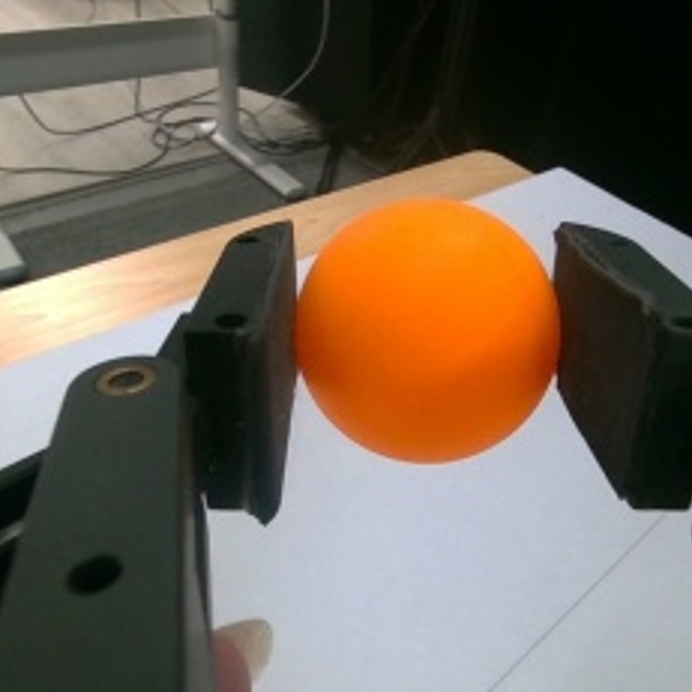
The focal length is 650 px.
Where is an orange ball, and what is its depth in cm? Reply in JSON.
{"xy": [423, 310], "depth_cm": 9.4}
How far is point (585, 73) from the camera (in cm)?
139.9
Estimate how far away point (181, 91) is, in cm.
245.9
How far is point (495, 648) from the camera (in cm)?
28.7
